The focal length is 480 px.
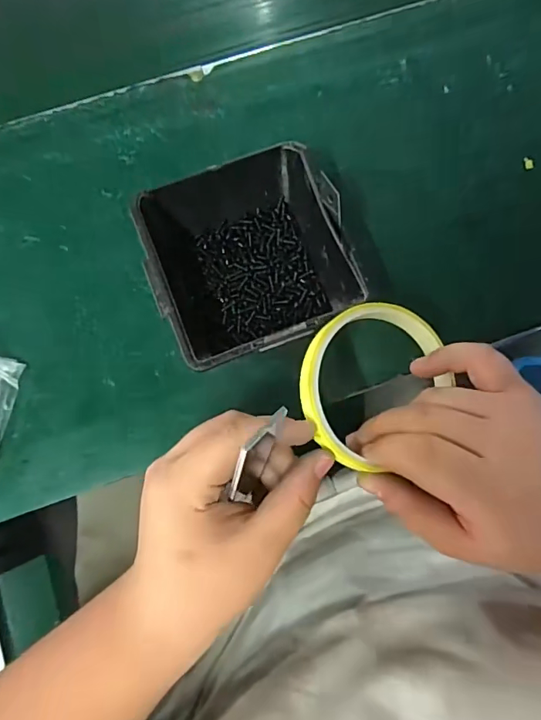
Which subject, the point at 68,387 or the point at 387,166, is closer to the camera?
the point at 68,387

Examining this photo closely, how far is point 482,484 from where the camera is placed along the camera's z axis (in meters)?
0.21

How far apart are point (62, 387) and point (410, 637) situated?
268 millimetres

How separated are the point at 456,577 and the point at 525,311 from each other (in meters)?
0.21

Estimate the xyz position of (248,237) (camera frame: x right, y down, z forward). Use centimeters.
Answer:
(-1.6, -8.8, 34.5)

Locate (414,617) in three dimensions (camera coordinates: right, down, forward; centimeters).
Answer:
(8.3, 14.9, 28.1)

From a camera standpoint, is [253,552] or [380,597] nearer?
[253,552]

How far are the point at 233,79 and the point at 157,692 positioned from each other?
41.9cm

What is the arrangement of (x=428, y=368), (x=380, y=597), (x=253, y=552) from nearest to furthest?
(x=253, y=552)
(x=428, y=368)
(x=380, y=597)

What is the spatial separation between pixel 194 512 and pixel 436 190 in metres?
0.31

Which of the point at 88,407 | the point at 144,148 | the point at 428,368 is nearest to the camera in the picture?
the point at 428,368

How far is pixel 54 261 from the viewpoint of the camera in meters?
0.35

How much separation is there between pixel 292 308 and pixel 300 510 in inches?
5.96

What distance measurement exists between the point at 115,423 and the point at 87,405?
0.02 meters

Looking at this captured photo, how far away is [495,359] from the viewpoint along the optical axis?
24.7cm

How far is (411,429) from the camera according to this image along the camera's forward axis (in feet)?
0.74

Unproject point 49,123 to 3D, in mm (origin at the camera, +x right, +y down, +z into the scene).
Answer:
(-172, -183, 371)

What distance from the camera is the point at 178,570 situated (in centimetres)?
22.0

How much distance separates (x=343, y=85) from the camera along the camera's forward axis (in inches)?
15.06

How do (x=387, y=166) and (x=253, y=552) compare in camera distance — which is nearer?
(x=253, y=552)

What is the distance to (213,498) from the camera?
21.9 cm

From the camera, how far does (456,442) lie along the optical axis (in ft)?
0.71

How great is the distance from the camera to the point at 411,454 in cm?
21.4
